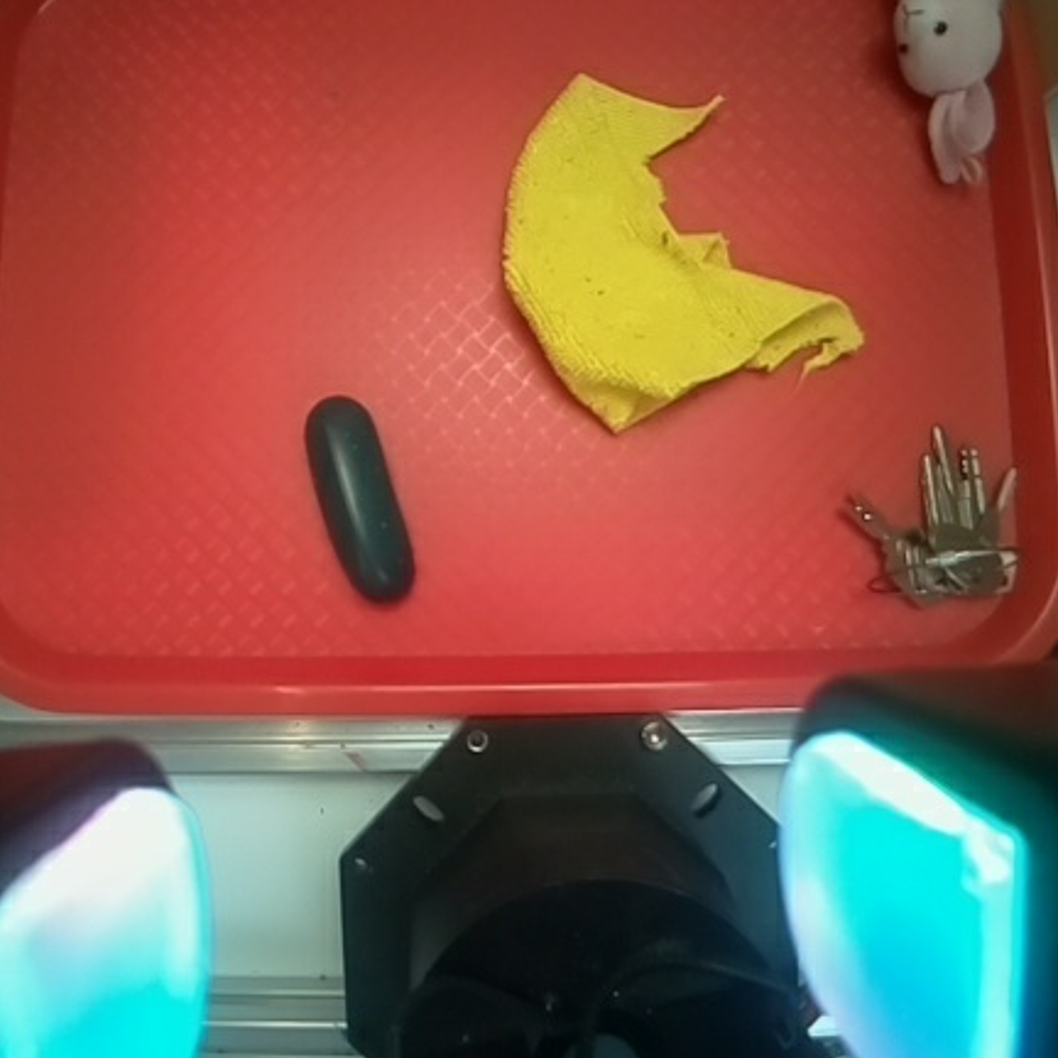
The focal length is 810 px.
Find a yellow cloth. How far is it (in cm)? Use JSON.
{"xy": [652, 268], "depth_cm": 26.9}
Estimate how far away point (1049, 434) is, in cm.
27.6
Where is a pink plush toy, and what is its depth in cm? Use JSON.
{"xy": [946, 30], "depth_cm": 26.8}
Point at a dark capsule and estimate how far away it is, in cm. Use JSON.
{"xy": [358, 500], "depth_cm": 26.7}
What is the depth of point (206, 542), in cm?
28.2
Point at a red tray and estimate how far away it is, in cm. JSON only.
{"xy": [493, 645], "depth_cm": 28.2}
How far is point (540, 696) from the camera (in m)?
0.269
